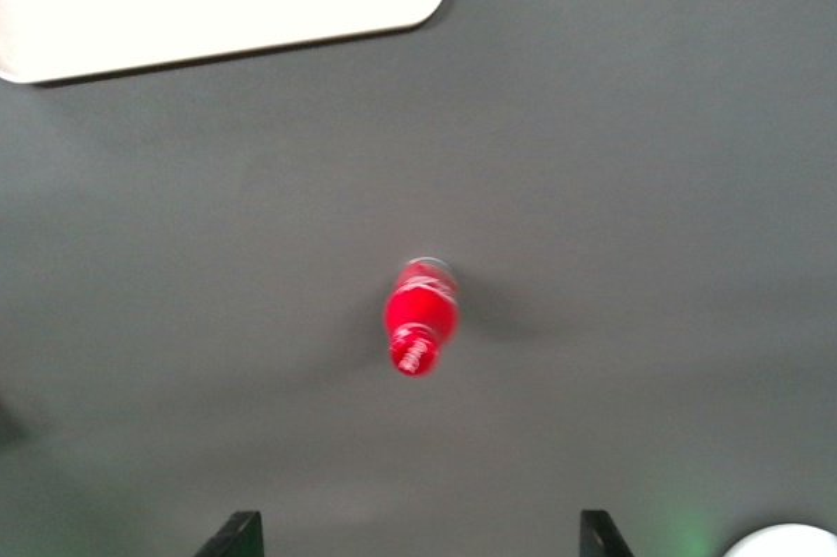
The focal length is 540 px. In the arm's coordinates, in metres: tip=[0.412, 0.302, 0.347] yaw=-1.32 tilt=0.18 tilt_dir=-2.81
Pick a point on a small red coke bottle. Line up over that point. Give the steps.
Small red coke bottle: pixel (422, 310)
Where the gripper would land: (431, 315)
Offset right in the picture ~ -0.007 m
Offset up in the picture ~ 0.003 m
Picture right, in the arm's axes = (cos(yaw), sin(yaw)) = (cos(-1.32), sin(-1.32)) = (0.248, -0.969)
Picture up, in the arm's axes = (-sin(yaw), cos(yaw)) = (0.969, 0.248)
Move = offset right * picture right + offset up * picture up = -0.007 * (0.248, -0.969) + 0.003 * (0.969, 0.248) = (0.001, 0.008) m
New position = tip + move = (0.412, 0.302) + (0.001, 0.008) = (0.413, 0.310) m
Length of the move = sqrt(0.001**2 + 0.008**2) = 0.008 m
Lined up already (within 0.02 m)? 0.008 < 0.02, so yes
